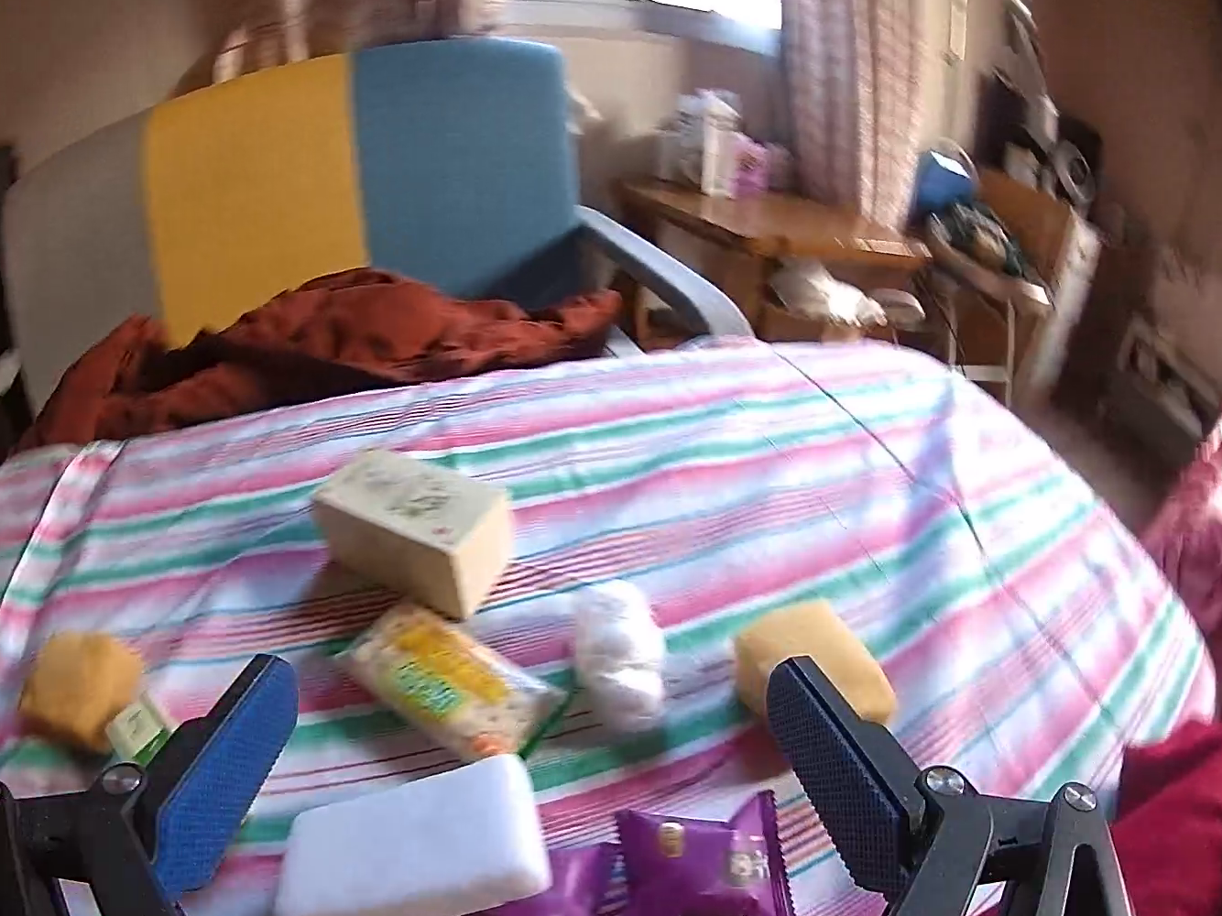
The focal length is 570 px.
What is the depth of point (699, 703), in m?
0.244
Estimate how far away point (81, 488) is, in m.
0.379
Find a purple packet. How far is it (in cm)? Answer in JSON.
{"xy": [689, 871], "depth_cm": 15.8}
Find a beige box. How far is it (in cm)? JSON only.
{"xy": [409, 524], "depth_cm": 27.2}
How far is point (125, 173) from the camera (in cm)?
68.0
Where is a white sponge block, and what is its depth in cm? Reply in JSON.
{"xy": [424, 851], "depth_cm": 15.3}
